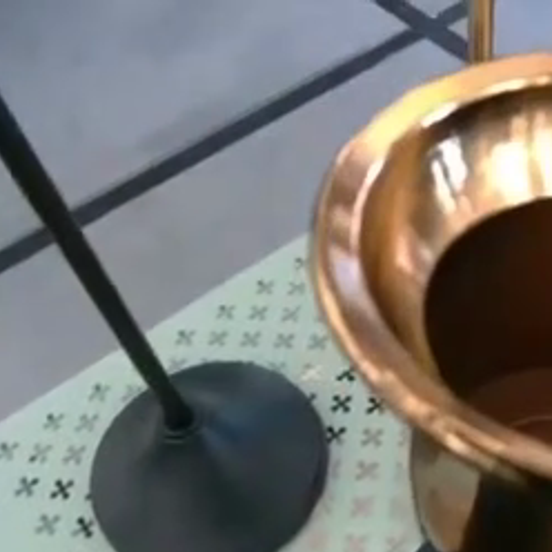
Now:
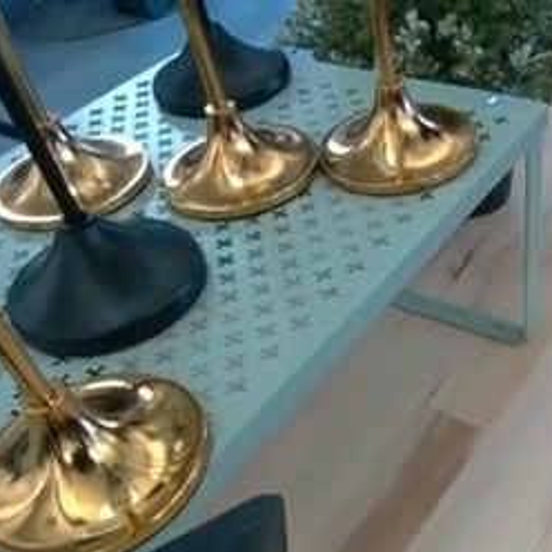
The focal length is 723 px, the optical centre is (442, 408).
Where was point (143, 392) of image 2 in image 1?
out of view
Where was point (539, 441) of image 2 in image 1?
out of view
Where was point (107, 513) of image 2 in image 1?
out of view
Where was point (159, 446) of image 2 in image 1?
out of view
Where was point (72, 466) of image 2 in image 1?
out of view
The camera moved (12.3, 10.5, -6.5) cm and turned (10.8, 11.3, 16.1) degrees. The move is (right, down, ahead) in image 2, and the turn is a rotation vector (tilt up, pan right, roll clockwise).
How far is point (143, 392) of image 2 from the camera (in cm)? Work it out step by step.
In image 1: out of view, so can't triangulate
Estimated depth ~ 22.0 cm
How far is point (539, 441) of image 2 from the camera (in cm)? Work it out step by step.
In image 1: out of view, so can't triangulate
Estimated depth ~ 38.5 cm
